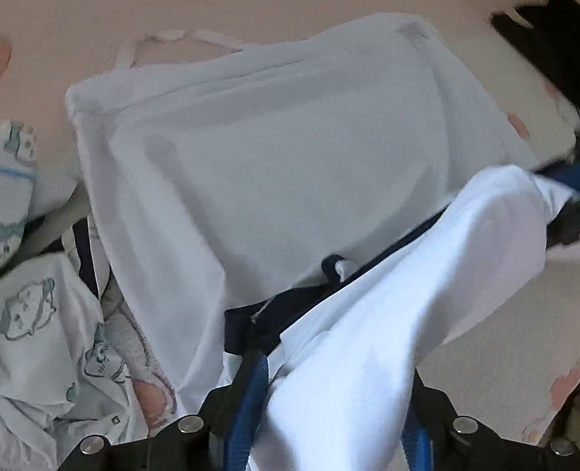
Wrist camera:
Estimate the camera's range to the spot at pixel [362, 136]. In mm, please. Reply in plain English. Seen from the camera, the spot at pixel [362, 136] lies at a depth of 257 millimetres.
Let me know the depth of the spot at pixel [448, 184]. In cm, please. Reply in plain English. The spot at pixel [448, 184] sits 25.3 centimetres from the camera.
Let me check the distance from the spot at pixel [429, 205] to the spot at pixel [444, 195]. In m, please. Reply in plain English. From the spot at pixel [429, 205] to the spot at pixel [444, 195] it is 0.018 metres.
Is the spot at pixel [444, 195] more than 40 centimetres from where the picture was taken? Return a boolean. False
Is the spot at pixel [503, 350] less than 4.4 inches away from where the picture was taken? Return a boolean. False
